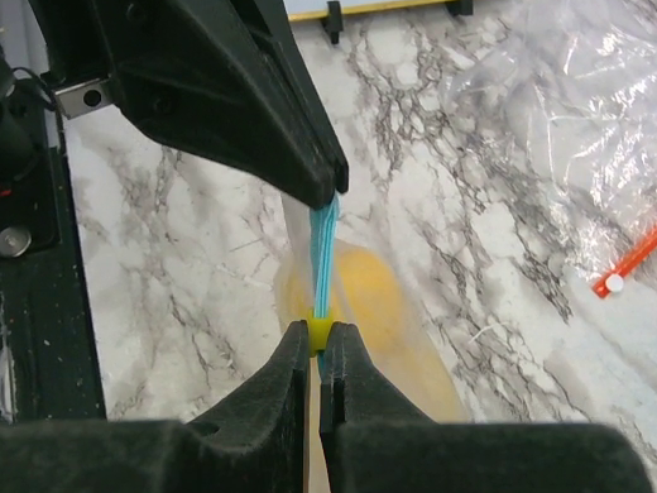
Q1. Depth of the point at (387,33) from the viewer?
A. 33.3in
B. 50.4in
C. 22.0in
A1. C

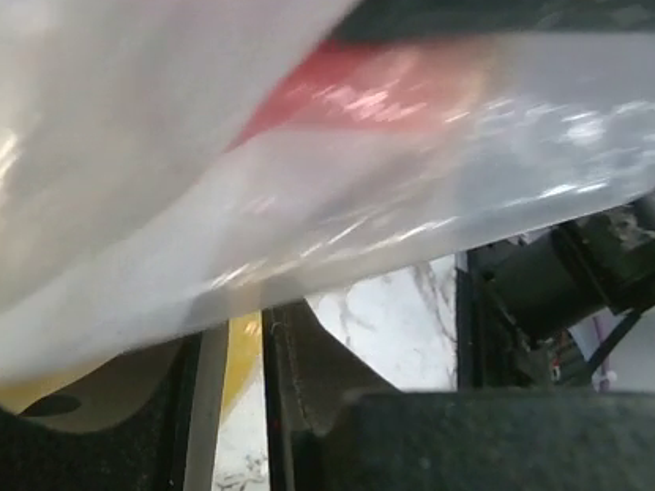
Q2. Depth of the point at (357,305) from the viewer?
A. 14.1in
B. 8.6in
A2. A

